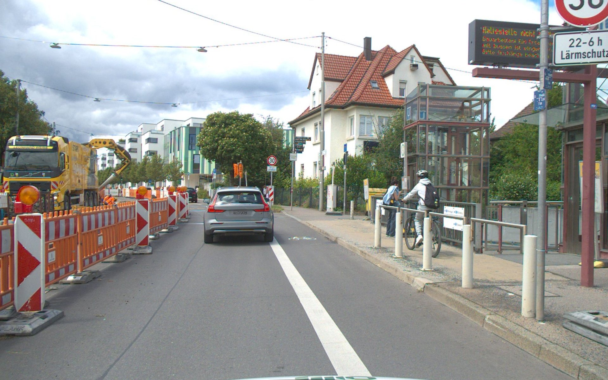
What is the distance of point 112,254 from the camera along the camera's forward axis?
32.4ft

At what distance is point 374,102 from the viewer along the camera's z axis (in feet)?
125

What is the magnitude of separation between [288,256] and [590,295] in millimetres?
5836

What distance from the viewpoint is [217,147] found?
40.4 m

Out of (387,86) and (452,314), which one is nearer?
(452,314)

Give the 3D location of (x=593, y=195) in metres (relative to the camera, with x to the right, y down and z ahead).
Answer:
(4.91, 0.14, 8.80)

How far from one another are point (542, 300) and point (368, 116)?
109 ft

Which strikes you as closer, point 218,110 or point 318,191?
point 318,191

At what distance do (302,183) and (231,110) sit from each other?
8.87m

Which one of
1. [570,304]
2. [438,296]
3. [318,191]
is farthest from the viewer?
[318,191]

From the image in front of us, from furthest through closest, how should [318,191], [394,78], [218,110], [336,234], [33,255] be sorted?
[218,110] → [394,78] → [318,191] → [336,234] → [33,255]

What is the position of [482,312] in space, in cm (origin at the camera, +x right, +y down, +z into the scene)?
(195, 134, 573)

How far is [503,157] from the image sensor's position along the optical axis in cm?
4099

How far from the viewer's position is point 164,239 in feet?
47.1

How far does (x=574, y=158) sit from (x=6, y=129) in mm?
44544

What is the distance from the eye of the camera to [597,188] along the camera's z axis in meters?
10.1

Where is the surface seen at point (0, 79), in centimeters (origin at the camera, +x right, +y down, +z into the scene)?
(-2768, -924, 4587)

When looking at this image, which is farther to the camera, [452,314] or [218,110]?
[218,110]

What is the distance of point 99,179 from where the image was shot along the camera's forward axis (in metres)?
32.7

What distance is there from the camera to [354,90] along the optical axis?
135 feet

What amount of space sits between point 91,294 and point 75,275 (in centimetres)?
111

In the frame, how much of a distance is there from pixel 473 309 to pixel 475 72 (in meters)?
3.05

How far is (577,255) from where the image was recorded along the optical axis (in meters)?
10.00
